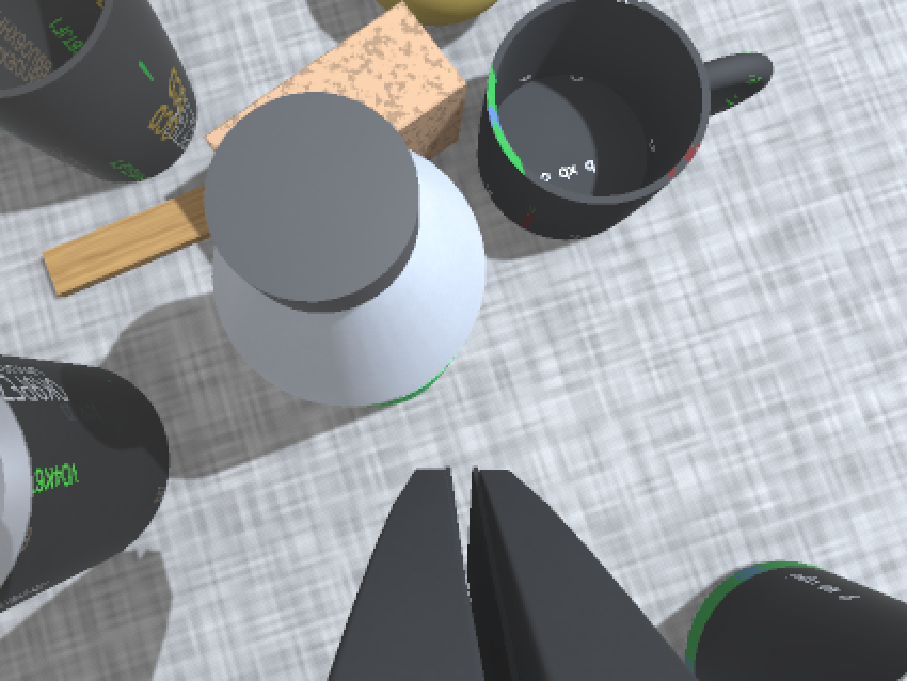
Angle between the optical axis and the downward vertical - 6°
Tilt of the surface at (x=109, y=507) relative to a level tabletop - 90°
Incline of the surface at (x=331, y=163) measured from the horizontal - 0°
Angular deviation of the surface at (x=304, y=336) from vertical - 23°
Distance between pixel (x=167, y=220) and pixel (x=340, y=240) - 8.1 in
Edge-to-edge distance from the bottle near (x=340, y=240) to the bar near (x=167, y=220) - 1.5 in
